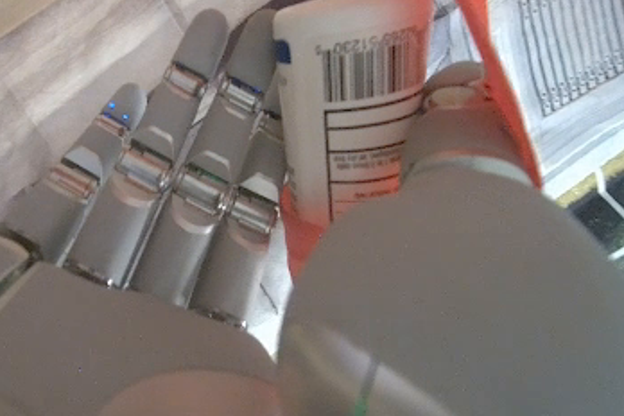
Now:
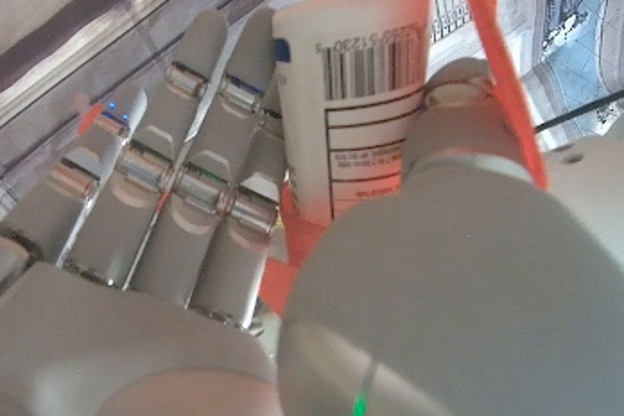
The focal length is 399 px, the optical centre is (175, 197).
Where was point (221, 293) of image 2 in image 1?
moved
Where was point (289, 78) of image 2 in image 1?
moved
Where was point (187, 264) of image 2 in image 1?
moved
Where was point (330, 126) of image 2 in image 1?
moved
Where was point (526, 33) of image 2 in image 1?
out of view
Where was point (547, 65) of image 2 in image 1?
out of view
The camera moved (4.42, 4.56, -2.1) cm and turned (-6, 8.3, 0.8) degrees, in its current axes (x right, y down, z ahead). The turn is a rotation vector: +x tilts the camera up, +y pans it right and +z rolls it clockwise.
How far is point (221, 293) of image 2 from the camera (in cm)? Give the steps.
Match in image 1: it moved, so can't triangulate
Depth ≈ 10.5 cm
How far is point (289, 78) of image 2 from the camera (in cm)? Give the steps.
Match in image 1: it moved, so can't triangulate
Depth ≈ 10.2 cm
